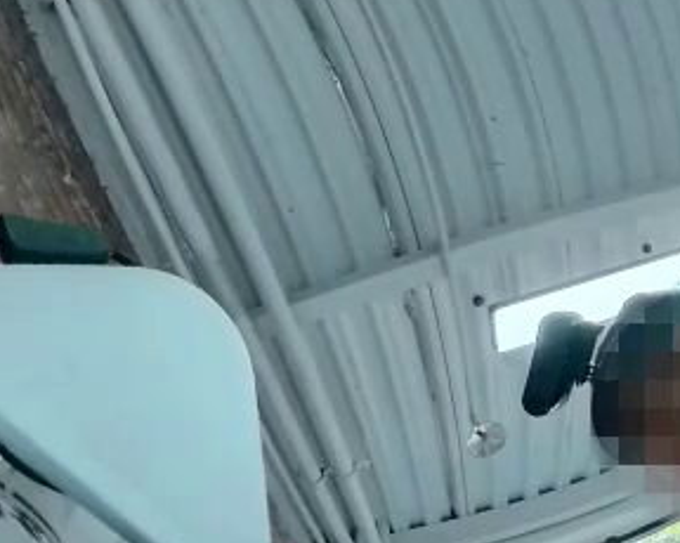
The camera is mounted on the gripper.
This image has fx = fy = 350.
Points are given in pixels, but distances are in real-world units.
**Question:** Judging from the image, how far is the spot at pixel (213, 192) from the spot at pixel (213, 102)? Use a full sentence.
**Answer:** Going straight from the spot at pixel (213, 192) to the spot at pixel (213, 102) covers 0.58 meters.

**Question:** Check whether the distance from the camera to the spot at pixel (494, 182) is below 3 meters. Return a boolean.
**Answer:** true

**Question:** How far away from the viewer does the spot at pixel (282, 393) sit? Use a full sentence.
**Answer:** From the lens, the spot at pixel (282, 393) is about 1.38 meters away.

**Question:** What's the distance between the spot at pixel (494, 182) and the spot at pixel (147, 201)? Use a full sentence.
**Answer:** A straight line from the spot at pixel (494, 182) to the spot at pixel (147, 201) would be 1.45 meters long.

**Question:** If you measured straight from the spot at pixel (473, 74) to the spot at pixel (282, 393) with a ruler, what would you get? Use a full sentence.
**Answer:** The spot at pixel (473, 74) and the spot at pixel (282, 393) are 1.60 meters apart.

**Question:** What depth would a depth sensor at the camera report for the spot at pixel (147, 201)? Use a full sentence.
**Answer:** Looking through the camera, the spot at pixel (147, 201) is about 1.16 meters away.

**Question:** For the spot at pixel (178, 241) and the spot at pixel (213, 102), whose distance to the camera is larger? Use a full sentence.
**Answer:** In this photo, of the spot at pixel (178, 241) and the spot at pixel (213, 102), the more distant one is the spot at pixel (213, 102).

